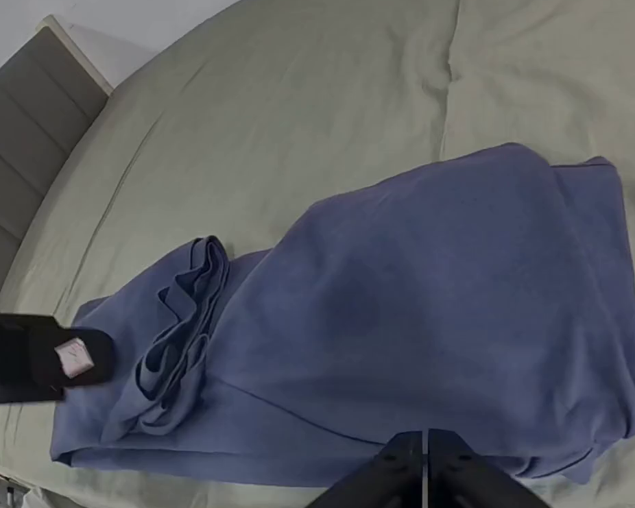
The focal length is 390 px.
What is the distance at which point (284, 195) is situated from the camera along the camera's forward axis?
1.033 feet

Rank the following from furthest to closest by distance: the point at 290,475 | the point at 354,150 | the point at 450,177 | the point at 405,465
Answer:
the point at 354,150, the point at 450,177, the point at 290,475, the point at 405,465

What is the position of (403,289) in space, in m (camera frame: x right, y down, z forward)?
(0.042, 0.017, 0.186)

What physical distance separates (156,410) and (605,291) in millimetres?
244

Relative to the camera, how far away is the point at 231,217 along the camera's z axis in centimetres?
33.5

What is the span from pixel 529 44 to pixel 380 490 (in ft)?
1.19

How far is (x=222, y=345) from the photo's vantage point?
0.700ft

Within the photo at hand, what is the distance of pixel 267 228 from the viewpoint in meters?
0.30

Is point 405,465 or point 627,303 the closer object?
point 405,465

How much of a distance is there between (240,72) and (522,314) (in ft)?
1.77

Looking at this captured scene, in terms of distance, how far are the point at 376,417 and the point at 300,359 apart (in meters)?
0.05

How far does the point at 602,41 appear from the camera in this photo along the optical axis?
245 millimetres

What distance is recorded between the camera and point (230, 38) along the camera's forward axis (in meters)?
0.72

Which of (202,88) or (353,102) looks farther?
(202,88)

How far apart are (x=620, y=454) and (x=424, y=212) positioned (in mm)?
152

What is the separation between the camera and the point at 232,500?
20.1cm

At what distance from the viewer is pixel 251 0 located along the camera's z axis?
0.90 metres

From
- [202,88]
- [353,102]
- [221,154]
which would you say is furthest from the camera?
[202,88]

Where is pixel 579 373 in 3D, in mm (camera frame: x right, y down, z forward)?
(95, 45, 117)

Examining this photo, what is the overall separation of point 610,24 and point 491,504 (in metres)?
0.41

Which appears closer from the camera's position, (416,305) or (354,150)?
(416,305)

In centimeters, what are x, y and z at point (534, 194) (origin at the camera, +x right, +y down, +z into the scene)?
(10.4, -3.1, 16.8)

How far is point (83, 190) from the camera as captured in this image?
0.66m
